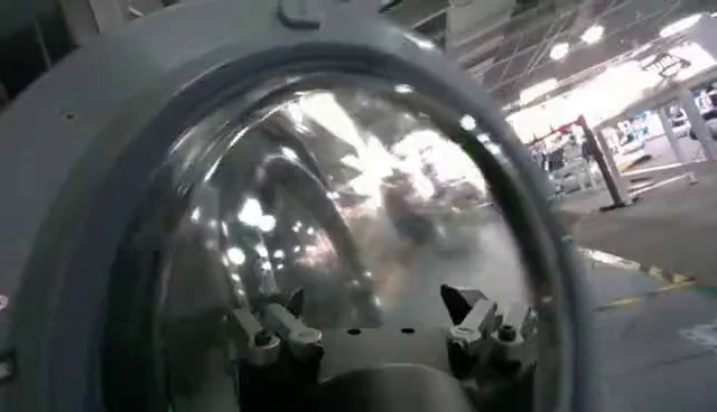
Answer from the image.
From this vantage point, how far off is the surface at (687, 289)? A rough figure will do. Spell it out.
Ninety-three centimetres.

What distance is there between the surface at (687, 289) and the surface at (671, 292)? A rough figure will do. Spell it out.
Three centimetres.

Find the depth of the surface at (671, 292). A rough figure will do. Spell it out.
Ninety-four centimetres.

